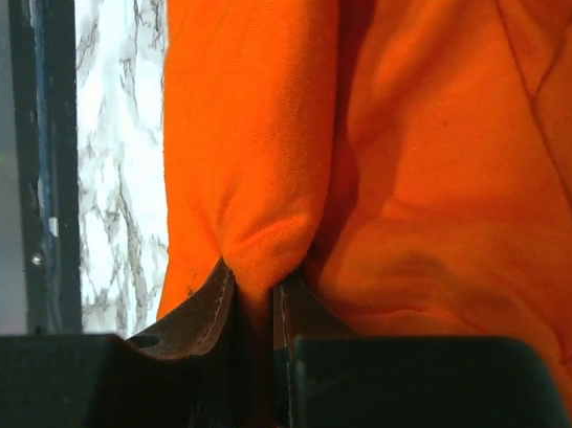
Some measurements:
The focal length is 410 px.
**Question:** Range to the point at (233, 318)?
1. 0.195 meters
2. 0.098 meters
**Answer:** 2

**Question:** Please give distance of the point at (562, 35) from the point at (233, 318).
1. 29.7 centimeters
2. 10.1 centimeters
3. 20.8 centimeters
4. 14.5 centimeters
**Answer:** 2

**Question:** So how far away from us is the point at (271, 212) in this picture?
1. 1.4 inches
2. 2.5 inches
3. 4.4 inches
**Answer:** 3

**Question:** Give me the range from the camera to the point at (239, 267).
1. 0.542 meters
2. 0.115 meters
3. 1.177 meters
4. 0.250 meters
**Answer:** 2

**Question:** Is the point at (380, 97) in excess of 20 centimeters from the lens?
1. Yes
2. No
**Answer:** 2

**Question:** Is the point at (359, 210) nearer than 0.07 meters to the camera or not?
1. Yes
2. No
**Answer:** 2

